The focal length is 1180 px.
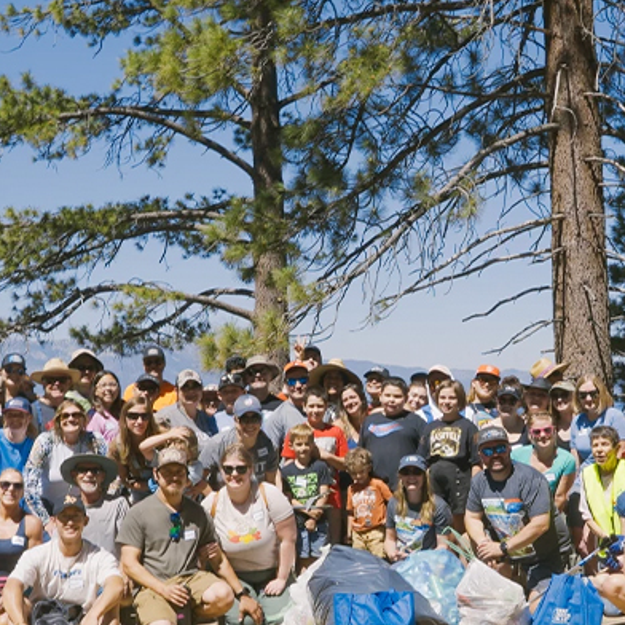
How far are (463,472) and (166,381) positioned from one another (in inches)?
112

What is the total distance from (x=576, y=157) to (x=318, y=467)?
421 cm

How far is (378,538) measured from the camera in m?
8.34

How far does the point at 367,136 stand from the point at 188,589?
190 inches

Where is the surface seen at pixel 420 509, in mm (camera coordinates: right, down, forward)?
(769, 1409, 8345)

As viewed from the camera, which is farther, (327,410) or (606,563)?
(327,410)

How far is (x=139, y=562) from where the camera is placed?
26.0 feet

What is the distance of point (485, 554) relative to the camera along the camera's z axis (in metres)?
7.95

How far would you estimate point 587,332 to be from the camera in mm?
10651

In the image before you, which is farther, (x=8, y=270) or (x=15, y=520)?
(x=8, y=270)

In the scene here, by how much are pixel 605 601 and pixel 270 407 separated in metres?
3.11

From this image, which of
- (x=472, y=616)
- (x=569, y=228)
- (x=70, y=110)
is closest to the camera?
(x=472, y=616)

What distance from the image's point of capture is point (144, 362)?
36.0 feet

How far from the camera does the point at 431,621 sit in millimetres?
7478

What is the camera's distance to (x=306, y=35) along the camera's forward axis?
10643mm

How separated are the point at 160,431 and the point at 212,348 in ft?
10.6

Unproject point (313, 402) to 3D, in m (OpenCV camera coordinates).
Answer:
(0.01, 0.68, 8.84)

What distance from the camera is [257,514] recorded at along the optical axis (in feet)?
27.1

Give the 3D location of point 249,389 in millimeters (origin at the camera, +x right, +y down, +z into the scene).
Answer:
(-527, 655, 9956)

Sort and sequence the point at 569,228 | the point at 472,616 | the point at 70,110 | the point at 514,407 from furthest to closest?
the point at 70,110, the point at 569,228, the point at 514,407, the point at 472,616

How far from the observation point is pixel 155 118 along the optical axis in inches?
591

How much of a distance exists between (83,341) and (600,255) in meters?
7.24

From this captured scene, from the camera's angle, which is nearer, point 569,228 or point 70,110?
point 569,228
